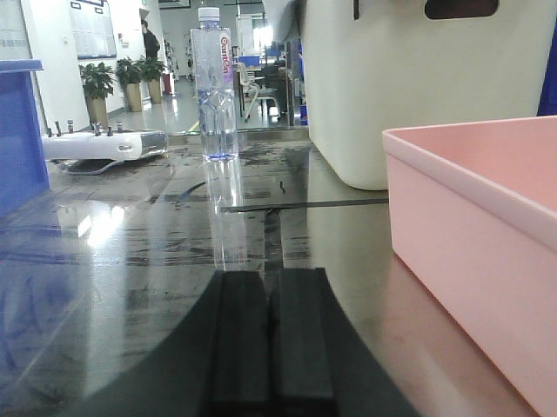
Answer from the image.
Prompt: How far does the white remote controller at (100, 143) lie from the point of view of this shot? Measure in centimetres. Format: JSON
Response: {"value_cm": 62.9}

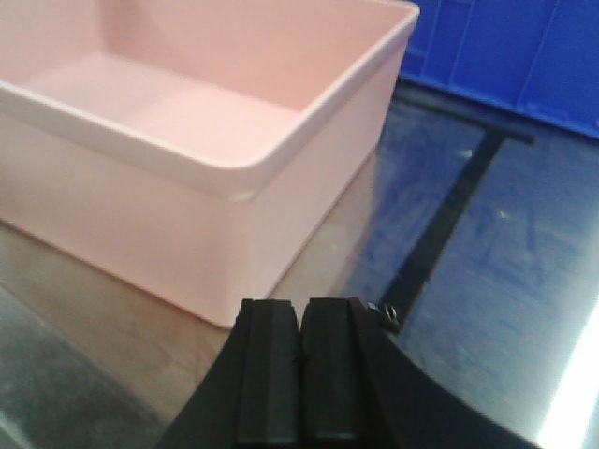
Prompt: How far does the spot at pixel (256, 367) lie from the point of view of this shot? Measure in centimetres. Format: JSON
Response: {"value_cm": 8.3}

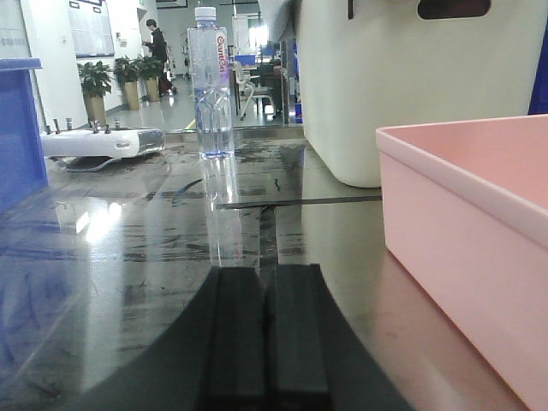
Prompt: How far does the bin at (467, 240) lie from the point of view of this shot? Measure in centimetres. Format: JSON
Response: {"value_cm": 23.0}

